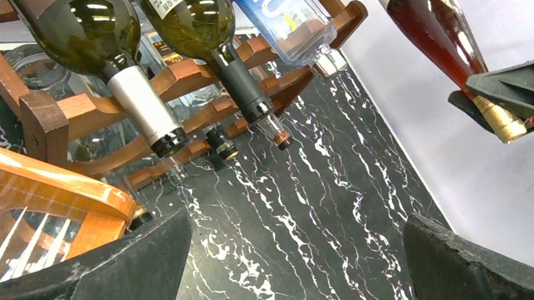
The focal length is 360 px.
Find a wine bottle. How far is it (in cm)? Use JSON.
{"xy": [183, 0], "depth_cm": 30.3}
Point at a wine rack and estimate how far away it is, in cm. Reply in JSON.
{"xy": [58, 120], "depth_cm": 22.9}
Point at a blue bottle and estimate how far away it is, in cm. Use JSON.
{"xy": [287, 18], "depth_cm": 35.4}
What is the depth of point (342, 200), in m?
0.695
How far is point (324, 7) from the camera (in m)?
0.522
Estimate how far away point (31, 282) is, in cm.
7.5
